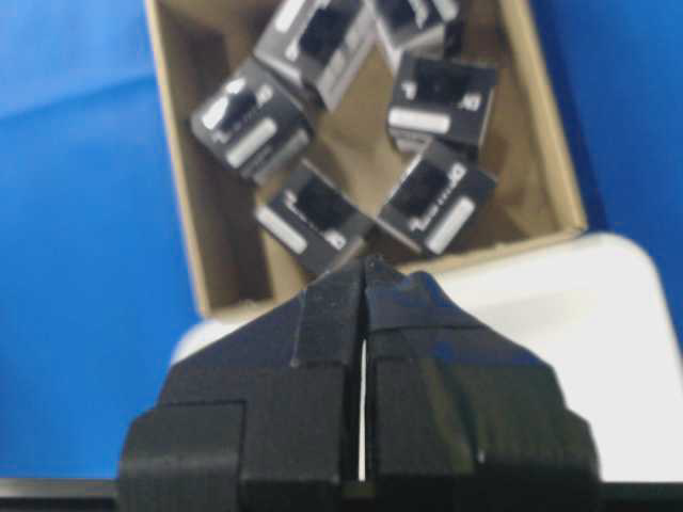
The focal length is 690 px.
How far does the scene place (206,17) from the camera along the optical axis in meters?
0.461

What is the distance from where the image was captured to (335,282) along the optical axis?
135 mm

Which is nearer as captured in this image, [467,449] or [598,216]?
[467,449]

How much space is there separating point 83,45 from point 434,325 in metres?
0.475

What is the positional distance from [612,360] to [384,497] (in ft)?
1.248

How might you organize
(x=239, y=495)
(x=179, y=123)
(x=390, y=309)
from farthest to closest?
(x=179, y=123) → (x=390, y=309) → (x=239, y=495)

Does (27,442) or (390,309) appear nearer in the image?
(390,309)

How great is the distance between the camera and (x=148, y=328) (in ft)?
1.539

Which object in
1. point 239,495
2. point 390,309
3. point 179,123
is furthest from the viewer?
point 179,123

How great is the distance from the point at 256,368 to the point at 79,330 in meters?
0.424

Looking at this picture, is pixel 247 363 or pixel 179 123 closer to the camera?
pixel 247 363

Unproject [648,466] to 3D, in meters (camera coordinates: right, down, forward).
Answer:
(0.184, 0.120, 0.411)

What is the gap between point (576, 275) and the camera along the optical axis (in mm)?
420

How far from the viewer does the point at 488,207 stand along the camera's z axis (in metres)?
0.444

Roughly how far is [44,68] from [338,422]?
502mm

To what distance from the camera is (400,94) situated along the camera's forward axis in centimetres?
41.0

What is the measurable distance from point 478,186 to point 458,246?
37 mm

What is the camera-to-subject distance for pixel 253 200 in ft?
1.532

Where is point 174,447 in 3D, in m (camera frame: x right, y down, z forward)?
(-0.019, 0.021, 0.079)

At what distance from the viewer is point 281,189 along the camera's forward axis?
1.359 ft

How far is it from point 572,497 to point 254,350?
4.4cm

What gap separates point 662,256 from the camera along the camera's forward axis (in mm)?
428

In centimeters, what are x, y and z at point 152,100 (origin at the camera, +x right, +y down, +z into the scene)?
(-13.1, -11.6, 48.9)
